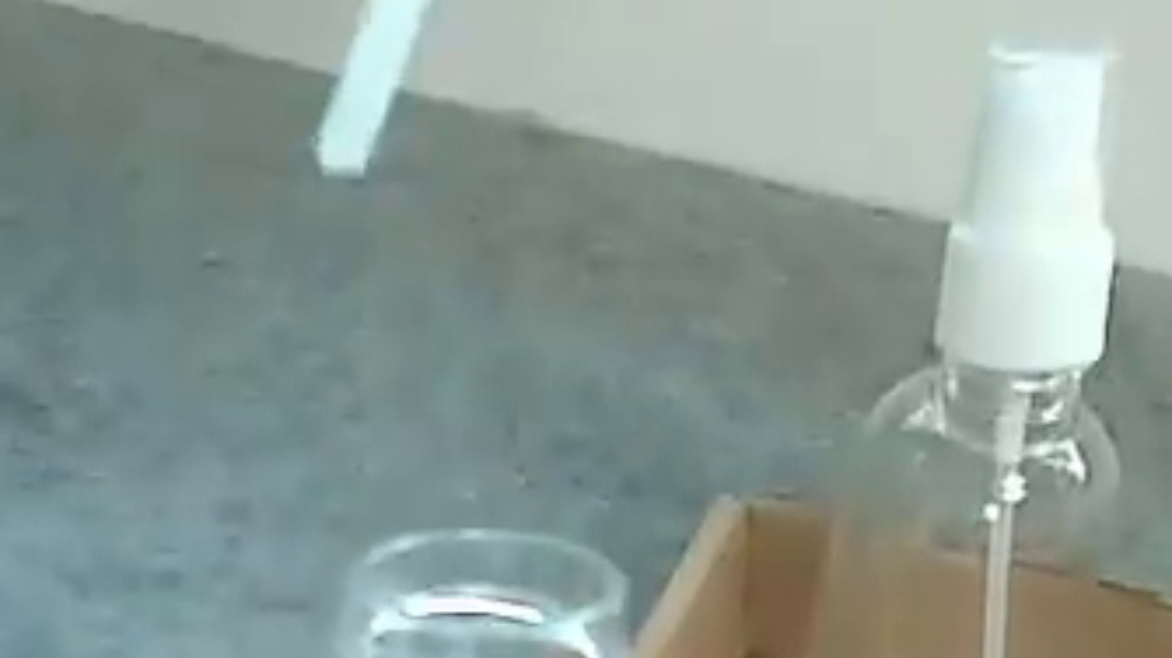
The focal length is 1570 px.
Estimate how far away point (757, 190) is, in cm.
47.4
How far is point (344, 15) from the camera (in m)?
0.520
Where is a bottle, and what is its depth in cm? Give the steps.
Position in the image: (984, 456)
Edges: (866, 423), (1109, 501)
Size in the image = sqrt((1109 - 866)**2 + (501 - 423)**2) = 255 px
True size ~ 3.7 cm
Depth = focal length * true size / size in the image = 1570 * 3.7 / 255 = 22.8 cm
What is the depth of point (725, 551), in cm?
29.4
